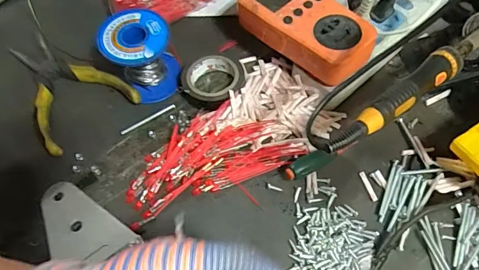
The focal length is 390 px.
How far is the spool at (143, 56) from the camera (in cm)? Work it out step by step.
Edges: (111, 14), (175, 93)
Physical span parallel to the image plane ≈ 9.6 cm
Apparent span = sqrt((175 - 111)^2 + (93 - 14)^2) = 102 px
Distance from the camera = focal length * physical span / apparent span = 390 * 9.6 / 102 = 36.7 cm
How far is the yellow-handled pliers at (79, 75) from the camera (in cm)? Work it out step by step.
Edges: (10, 49), (139, 103)
Physical span parallel to the image plane ≈ 13.9 cm
Apparent span = sqrt((139 - 10)^2 + (103 - 49)^2) = 140 px
Distance from the camera = focal length * physical span / apparent span = 390 * 13.9 / 140 = 38.7 cm
